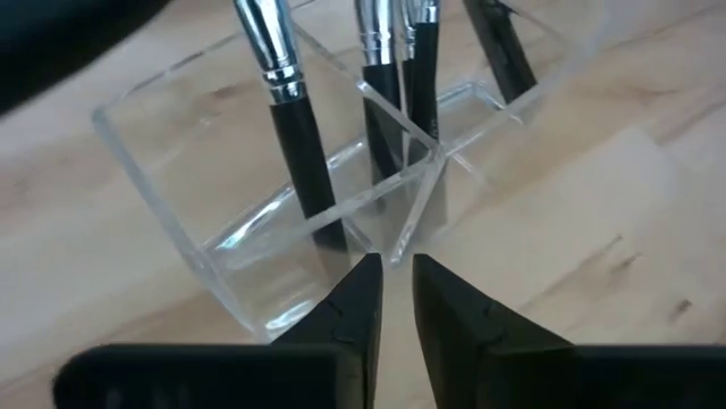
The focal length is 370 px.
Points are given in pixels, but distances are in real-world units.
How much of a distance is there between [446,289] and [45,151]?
194mm

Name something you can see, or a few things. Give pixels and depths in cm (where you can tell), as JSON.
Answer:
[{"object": "clear holder", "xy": [284, 216]}, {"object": "makeup brushes", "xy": [288, 114], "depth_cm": 12.3}]

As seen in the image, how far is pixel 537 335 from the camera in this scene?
0.06m

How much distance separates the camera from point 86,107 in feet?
0.61

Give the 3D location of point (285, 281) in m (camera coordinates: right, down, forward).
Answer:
(-0.031, 0.029, 0.144)

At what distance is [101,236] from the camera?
0.15 m

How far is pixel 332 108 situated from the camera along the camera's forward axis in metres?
0.20

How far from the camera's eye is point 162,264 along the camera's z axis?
14.8 cm

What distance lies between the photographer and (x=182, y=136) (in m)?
0.18

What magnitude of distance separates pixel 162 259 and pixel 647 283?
211 millimetres

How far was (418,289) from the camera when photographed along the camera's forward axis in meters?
0.10

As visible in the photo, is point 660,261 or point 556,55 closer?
point 660,261

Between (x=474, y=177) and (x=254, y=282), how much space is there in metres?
0.12

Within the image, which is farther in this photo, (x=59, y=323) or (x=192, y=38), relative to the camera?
(x=192, y=38)

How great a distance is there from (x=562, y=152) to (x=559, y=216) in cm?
4.3

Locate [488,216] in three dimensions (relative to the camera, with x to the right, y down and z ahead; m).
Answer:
(0.058, 0.004, 0.175)

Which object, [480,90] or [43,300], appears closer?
[43,300]

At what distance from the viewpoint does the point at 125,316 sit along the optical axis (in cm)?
13.7
